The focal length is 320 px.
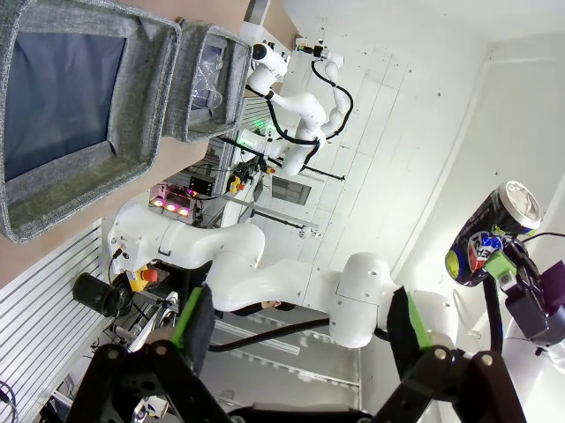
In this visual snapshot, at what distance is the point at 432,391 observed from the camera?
0.252ft

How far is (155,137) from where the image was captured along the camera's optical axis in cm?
43.9

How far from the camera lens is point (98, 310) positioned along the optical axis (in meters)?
0.662

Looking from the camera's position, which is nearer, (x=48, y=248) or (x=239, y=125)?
(x=48, y=248)

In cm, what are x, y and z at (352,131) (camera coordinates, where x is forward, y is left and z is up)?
(343.9, -73.0, 93.3)

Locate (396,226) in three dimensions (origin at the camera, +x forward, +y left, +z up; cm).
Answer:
(377.2, -134.3, -13.9)

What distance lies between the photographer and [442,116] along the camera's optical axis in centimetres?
315.8

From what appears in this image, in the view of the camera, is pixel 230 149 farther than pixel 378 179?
No

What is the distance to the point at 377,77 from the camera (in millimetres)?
3144

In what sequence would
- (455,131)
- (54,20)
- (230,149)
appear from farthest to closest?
(455,131)
(230,149)
(54,20)

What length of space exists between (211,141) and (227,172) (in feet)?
0.681

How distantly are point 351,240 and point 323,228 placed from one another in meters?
0.387

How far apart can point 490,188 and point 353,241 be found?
1.906 m

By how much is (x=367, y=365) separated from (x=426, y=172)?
2.424 m

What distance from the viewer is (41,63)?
23.6 centimetres

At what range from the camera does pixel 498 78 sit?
2532 mm

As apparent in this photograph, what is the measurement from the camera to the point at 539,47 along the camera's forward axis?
1.791 m

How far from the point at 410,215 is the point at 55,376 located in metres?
3.742

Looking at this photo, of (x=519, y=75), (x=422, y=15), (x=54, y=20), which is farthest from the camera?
(x=422, y=15)

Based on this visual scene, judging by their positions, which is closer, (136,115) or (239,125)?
(136,115)

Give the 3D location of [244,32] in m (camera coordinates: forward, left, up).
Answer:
(1.448, 0.219, 0.939)

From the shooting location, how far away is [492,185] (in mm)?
2366

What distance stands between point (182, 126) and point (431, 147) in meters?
3.384
